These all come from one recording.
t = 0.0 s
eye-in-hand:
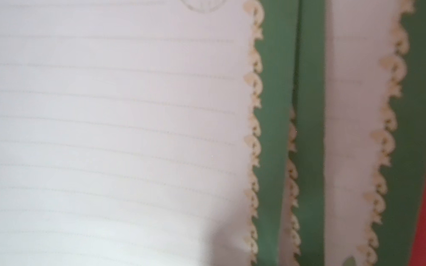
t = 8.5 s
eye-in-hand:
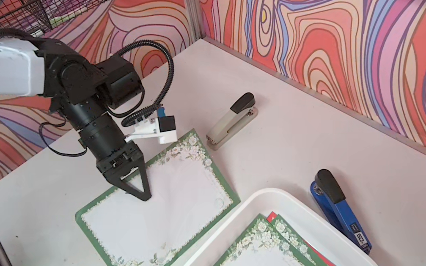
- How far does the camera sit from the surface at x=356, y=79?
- Somewhere near 65.6 centimeters.
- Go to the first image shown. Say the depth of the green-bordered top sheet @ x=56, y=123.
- Depth: 10.9 centimeters.
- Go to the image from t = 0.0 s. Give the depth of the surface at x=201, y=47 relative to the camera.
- Roughly 8.1 centimeters.
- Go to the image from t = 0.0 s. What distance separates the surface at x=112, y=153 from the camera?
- It's roughly 10.6 centimeters from the lens.
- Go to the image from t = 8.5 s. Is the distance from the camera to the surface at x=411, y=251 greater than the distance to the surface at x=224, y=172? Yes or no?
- no
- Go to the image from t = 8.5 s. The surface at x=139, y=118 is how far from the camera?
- Its depth is about 50.8 centimeters.
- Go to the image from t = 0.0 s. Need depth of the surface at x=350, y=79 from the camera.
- Close to 6.8 centimeters.
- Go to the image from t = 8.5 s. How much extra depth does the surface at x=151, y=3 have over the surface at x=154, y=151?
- Estimated 13.9 centimeters.
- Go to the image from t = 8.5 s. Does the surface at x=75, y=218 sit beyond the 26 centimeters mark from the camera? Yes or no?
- yes
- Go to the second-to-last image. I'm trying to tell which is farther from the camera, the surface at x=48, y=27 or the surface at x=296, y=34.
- The surface at x=48, y=27 is the farther one.
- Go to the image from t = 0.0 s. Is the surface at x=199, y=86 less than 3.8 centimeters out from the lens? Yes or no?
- no
